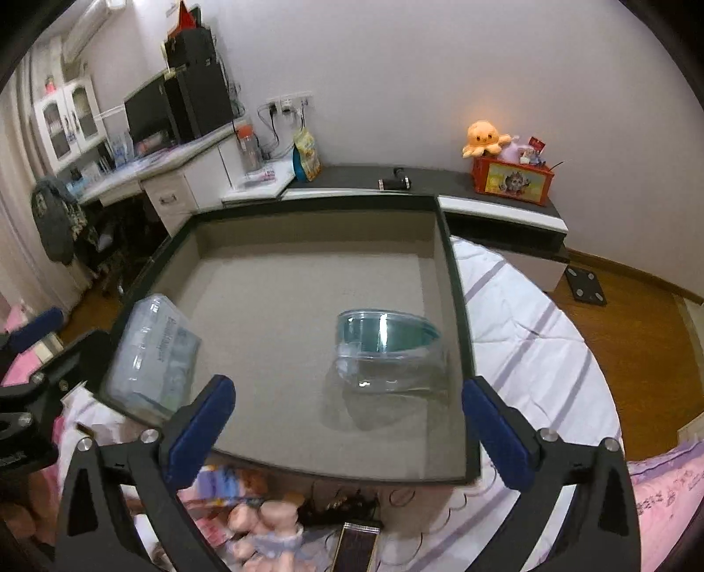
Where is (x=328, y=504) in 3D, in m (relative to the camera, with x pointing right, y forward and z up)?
(-0.011, 0.129, -0.120)

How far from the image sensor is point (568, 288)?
3.450 feet

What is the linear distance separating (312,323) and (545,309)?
0.690ft

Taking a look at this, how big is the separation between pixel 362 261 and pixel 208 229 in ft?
0.62

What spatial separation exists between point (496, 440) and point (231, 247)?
1.034 ft

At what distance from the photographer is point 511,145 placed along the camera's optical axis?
0.77 m

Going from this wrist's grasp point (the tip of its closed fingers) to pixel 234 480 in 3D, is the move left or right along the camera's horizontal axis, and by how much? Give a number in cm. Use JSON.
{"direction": "left", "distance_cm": 5.9}

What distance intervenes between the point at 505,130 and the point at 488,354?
118.8 cm

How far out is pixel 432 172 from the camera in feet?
3.52

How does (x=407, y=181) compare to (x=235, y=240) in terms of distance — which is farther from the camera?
(x=407, y=181)

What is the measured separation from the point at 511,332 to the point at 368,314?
5.05 inches

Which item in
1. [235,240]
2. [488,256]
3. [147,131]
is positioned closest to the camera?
[488,256]

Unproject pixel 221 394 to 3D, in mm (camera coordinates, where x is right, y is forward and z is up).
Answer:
(-47, 90, -34)

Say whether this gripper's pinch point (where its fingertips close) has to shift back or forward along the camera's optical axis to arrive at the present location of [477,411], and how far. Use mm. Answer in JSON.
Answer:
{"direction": "back", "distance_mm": 42}

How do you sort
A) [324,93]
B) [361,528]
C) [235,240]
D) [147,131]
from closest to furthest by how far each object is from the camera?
[361,528]
[235,240]
[324,93]
[147,131]

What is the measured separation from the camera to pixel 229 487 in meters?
0.11

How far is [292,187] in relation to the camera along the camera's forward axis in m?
1.11

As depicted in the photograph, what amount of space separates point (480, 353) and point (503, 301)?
0.06 m

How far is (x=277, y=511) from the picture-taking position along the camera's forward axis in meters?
0.10

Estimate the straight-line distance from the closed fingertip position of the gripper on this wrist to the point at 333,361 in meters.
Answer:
0.07

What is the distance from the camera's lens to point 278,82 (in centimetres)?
93.4

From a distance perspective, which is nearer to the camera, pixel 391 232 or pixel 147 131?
pixel 391 232

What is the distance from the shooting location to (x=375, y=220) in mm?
260

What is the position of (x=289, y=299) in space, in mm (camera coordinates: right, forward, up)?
(-51, 242, 2)

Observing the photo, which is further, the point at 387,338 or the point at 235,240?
the point at 235,240

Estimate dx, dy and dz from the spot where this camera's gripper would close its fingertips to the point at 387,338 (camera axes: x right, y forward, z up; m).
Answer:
(0.022, 0.019, 0.017)

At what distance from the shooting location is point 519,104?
2.415 ft
